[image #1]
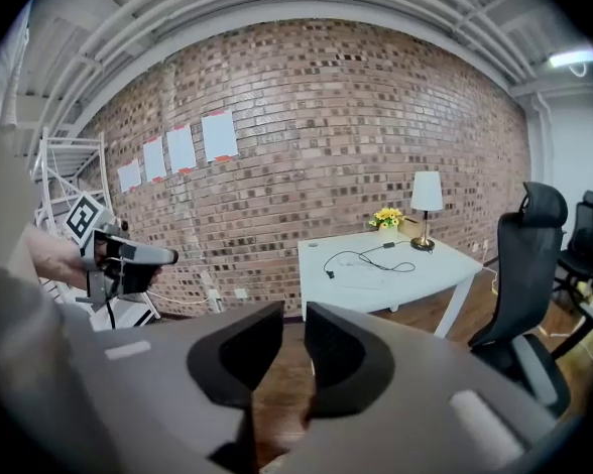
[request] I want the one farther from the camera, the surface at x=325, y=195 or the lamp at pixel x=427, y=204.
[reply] the surface at x=325, y=195
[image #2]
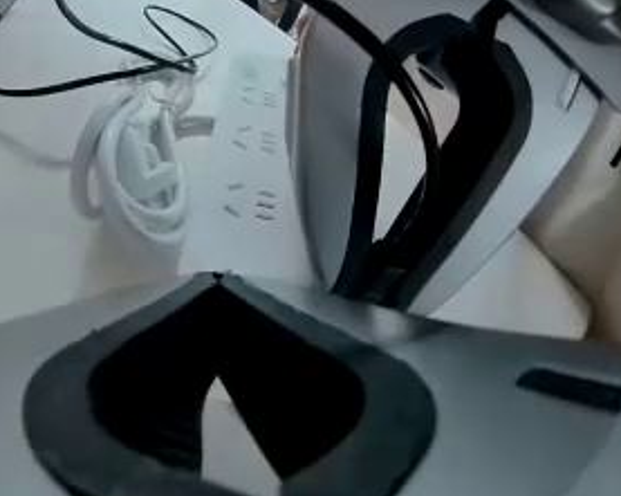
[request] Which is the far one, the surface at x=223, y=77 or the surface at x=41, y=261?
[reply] the surface at x=223, y=77
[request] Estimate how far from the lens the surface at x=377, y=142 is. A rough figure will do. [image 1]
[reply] 79 centimeters
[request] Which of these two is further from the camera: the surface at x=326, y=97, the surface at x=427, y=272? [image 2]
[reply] the surface at x=427, y=272
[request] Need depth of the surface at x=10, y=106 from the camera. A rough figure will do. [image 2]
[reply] 15 centimeters
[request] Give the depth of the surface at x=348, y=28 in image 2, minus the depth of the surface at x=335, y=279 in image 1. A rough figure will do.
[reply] -49 centimeters
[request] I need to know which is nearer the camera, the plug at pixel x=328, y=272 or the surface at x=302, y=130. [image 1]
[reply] the plug at pixel x=328, y=272
